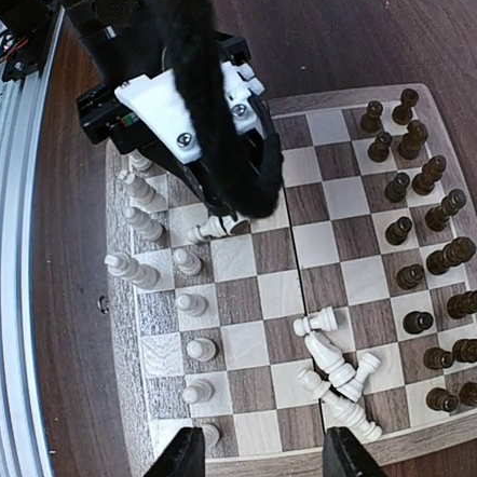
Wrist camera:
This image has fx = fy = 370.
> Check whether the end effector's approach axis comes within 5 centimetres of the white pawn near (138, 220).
No.
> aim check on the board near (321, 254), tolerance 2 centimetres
No.
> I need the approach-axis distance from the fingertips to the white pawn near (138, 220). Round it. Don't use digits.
Eighteen centimetres.
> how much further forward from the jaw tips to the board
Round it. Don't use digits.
Seventeen centimetres.
